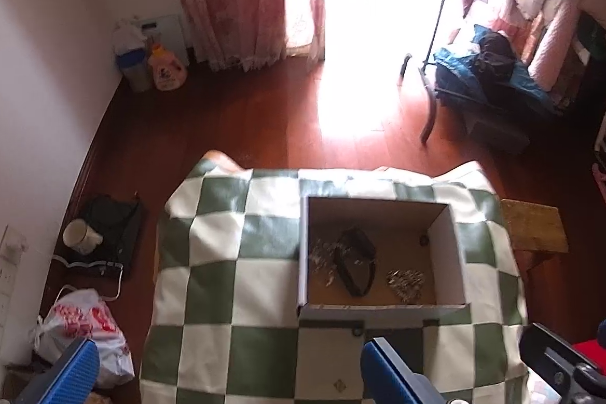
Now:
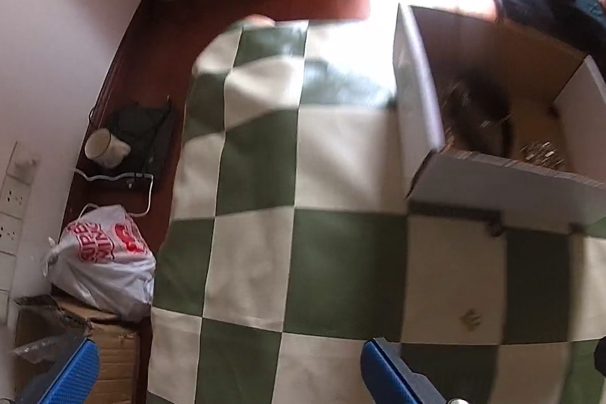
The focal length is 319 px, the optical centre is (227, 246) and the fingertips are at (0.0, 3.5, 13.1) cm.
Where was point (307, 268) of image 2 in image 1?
[239, 359]
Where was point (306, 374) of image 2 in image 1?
out of view
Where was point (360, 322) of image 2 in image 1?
[269, 388]
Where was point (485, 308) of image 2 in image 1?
[351, 378]
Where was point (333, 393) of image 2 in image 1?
out of view
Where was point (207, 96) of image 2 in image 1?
[177, 237]
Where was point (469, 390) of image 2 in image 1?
out of view
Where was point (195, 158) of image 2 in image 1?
[170, 283]
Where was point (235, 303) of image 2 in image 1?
[197, 378]
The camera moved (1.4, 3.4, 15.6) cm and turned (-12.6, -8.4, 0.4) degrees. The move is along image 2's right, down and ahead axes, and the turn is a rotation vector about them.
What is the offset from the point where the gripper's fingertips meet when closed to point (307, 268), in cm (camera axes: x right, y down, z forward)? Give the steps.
Match in image 1: (239, 359)
Lens distortion: too large to triangulate
Depth by eye ≈ 19.3 cm
Right of the camera ≈ 5.0 cm
Down from the camera ≈ 1.4 cm
Offset = (right, down, depth) − fingertips = (5.0, 1.4, 19.3) − (0.0, 3.5, 13.1) = (5.0, -2.1, 6.2) cm
Is that point where the fingertips would close? no
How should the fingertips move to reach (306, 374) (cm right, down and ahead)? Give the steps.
Match in image 1: out of view, so can't triangulate
Depth by eye ≈ 18.0 cm
Right of the camera ≈ 4.8 cm
Down from the camera ≈ 7.8 cm
Offset = (right, down, depth) − fingertips = (4.8, 7.8, 18.0) − (0.0, 3.5, 13.1) = (4.8, 4.3, 4.9) cm
Is that point where the fingertips would close? no
